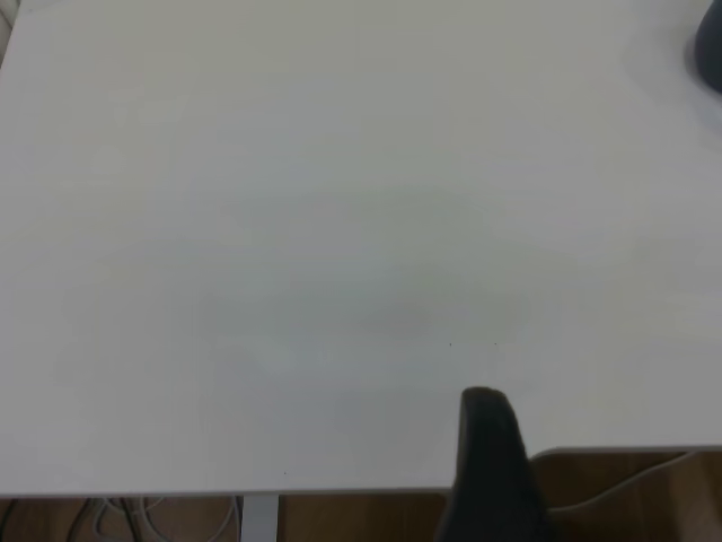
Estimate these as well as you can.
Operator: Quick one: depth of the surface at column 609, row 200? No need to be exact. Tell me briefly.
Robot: Roughly 54 centimetres from the viewpoint.
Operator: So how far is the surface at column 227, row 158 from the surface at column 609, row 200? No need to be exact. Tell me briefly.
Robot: I'd say 31 centimetres.
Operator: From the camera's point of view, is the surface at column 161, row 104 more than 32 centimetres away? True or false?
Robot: True.
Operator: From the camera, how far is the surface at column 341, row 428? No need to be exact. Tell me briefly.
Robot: 47 centimetres from the camera.
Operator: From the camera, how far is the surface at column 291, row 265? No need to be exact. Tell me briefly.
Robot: I'd say 52 centimetres.
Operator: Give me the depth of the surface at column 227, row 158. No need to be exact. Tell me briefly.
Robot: Around 57 centimetres.
